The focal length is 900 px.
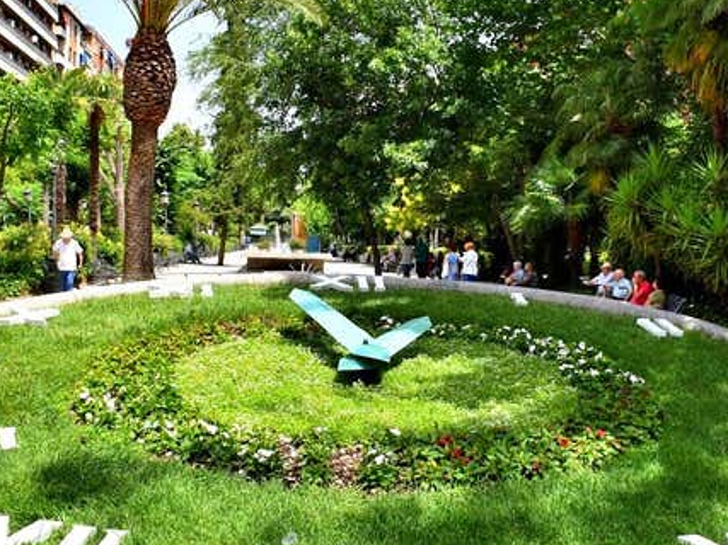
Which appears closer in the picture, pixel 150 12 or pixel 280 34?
pixel 150 12

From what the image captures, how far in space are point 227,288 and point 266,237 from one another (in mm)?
65754

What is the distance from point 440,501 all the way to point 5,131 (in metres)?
26.8

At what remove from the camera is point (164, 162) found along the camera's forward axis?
63.4m

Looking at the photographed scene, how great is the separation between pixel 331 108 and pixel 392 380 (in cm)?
1883

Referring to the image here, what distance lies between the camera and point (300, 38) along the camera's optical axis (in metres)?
25.2

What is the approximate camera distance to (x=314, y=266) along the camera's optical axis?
26334 millimetres

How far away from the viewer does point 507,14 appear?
81.4 ft

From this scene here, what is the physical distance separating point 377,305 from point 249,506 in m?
5.59

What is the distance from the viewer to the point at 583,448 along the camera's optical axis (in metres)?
6.09

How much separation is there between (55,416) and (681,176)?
1393cm

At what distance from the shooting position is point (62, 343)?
843 cm

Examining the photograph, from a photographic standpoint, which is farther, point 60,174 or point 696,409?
point 60,174

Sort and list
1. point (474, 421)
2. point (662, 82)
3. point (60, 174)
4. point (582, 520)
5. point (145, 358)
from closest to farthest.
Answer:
1. point (582, 520)
2. point (474, 421)
3. point (145, 358)
4. point (662, 82)
5. point (60, 174)

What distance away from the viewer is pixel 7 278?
2296 centimetres

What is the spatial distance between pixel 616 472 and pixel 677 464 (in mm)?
466

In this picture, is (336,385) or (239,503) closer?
(239,503)

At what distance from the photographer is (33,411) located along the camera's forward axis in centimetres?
672

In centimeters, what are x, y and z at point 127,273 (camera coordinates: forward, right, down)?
(1871, -488, 2)

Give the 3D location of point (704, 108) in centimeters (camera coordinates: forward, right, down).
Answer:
(1917, 727, -350)

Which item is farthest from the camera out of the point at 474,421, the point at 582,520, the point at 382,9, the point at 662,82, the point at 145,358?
the point at 382,9

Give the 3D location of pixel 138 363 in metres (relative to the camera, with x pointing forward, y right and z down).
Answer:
(8.04, -2.00, 0.81)

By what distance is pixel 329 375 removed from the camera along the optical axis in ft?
27.0
